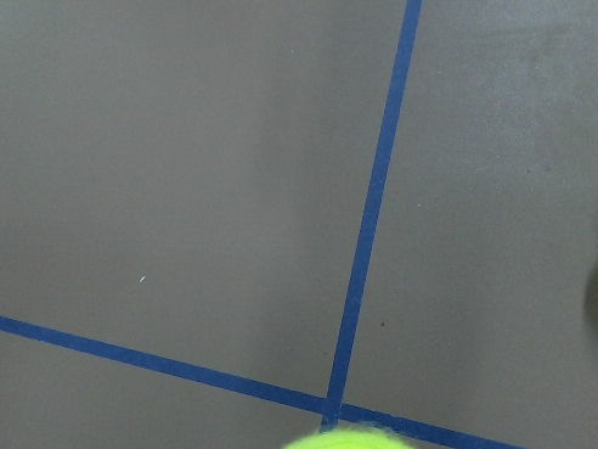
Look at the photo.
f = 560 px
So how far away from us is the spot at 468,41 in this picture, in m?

The depth is 0.365 m.

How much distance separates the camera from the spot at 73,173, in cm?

Its depth is about 41.1 cm.

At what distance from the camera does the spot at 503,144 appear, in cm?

Depth: 35.2 cm.

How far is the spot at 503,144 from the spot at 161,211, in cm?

Just about 23.3 cm.

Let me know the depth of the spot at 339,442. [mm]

It's about 161 mm away.

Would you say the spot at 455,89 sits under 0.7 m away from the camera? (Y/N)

Y

